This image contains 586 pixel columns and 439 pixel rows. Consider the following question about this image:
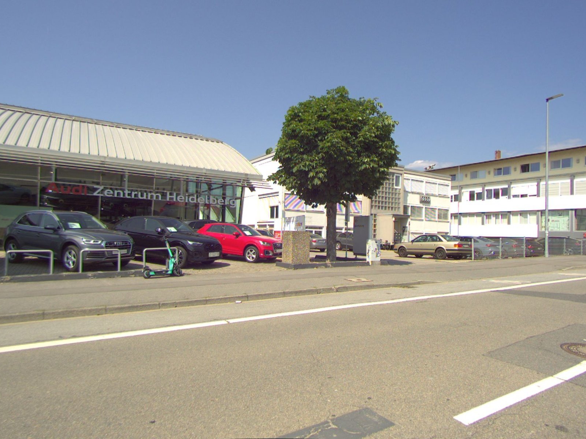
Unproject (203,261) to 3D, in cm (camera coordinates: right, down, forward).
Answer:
(-339, 152, 1349)

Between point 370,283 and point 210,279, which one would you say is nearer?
point 210,279

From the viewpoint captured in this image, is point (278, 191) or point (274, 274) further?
point (278, 191)

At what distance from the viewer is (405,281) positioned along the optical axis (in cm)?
1141

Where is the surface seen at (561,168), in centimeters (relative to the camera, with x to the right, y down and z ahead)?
(3307, -607, 4637)

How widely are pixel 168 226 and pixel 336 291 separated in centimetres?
655

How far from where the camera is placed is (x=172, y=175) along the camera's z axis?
17163mm

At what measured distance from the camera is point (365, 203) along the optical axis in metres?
38.4

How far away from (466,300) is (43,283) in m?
9.54

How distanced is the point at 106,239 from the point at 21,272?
7.14 ft

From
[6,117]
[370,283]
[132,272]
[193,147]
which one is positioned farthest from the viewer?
[193,147]

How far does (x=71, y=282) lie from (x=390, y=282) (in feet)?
28.4

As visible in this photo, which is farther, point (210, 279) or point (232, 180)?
point (232, 180)

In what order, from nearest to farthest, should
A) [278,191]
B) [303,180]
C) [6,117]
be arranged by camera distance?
[303,180] → [6,117] → [278,191]

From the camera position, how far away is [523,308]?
23.3ft

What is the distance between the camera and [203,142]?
78.3 ft

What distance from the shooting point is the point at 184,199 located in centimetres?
1796

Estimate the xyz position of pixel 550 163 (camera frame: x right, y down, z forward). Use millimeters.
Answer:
(32540, -6821, 47491)

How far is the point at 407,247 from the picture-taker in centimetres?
2278

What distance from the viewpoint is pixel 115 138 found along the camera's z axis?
1913 cm

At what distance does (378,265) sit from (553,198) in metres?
42.4

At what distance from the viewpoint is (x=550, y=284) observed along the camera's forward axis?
1053 centimetres

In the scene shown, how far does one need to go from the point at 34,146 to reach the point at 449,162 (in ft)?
180
